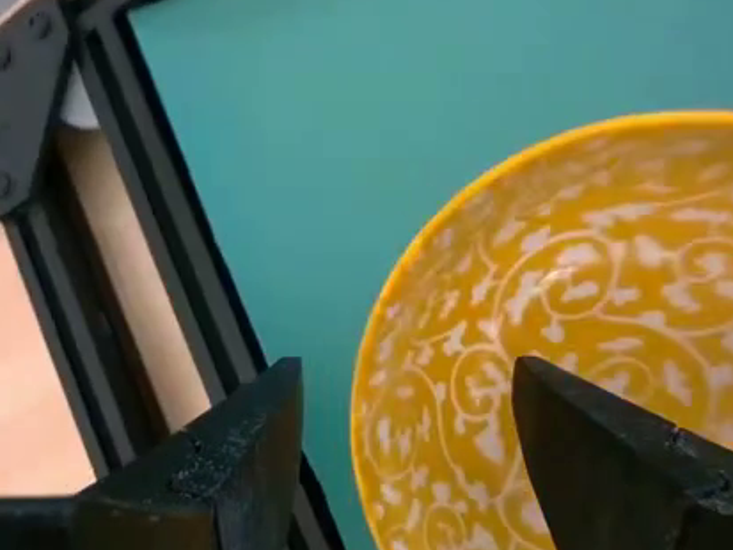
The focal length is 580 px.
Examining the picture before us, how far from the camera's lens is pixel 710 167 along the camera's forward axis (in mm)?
105

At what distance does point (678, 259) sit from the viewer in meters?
0.116

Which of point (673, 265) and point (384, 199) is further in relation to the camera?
point (384, 199)

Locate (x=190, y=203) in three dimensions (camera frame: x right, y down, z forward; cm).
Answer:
(-5.4, -2.2, 17.6)

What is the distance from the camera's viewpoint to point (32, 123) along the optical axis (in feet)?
0.616

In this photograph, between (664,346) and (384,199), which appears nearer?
(664,346)

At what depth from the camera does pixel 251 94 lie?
0.582 ft

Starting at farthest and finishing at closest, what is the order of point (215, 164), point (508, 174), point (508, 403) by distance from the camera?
point (215, 164) > point (508, 403) > point (508, 174)

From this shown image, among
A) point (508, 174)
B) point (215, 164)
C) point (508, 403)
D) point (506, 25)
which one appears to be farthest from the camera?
point (215, 164)

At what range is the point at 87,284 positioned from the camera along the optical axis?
185mm

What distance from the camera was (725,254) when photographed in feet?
0.371

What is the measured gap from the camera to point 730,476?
2.45 inches

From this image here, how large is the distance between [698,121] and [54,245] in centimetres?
18.0

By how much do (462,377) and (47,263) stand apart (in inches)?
5.55

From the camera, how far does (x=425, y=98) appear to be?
0.161 m

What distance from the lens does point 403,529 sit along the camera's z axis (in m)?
0.120

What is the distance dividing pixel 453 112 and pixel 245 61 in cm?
6.8

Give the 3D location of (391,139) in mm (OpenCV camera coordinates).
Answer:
(7, -38, 164)

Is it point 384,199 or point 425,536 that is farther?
point 384,199

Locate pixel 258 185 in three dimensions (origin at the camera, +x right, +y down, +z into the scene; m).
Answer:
(-0.033, -0.027, 0.175)

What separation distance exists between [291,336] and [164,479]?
0.348 feet

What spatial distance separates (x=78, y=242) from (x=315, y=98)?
0.303 feet

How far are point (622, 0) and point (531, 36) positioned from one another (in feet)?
0.074
